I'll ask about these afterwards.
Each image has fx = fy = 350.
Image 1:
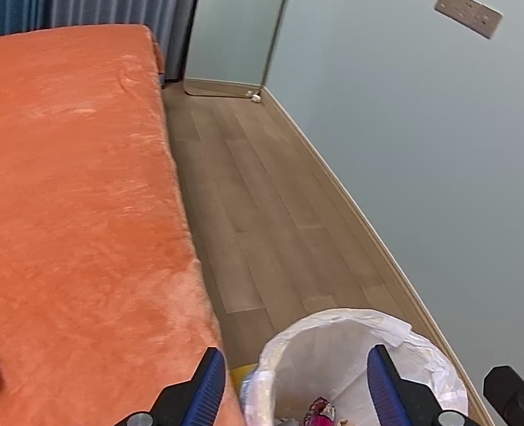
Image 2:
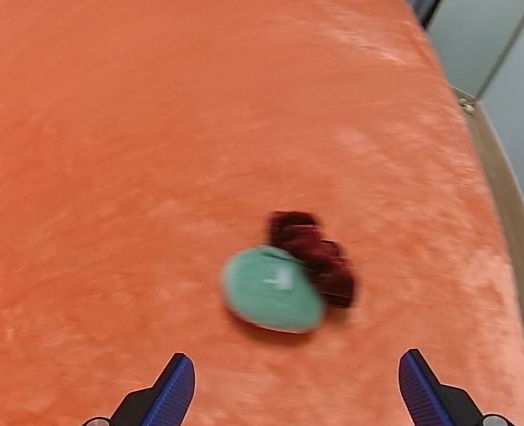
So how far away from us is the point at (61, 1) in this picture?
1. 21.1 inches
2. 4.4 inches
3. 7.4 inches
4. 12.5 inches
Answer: 1.
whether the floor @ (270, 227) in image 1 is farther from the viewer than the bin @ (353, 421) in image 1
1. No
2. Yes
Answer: 2.
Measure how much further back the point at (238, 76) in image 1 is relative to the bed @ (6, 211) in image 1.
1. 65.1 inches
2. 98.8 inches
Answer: 1.
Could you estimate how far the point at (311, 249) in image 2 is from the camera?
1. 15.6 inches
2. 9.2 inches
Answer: 2.
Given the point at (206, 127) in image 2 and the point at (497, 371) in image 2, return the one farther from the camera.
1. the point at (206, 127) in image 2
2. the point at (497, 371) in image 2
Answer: 1.
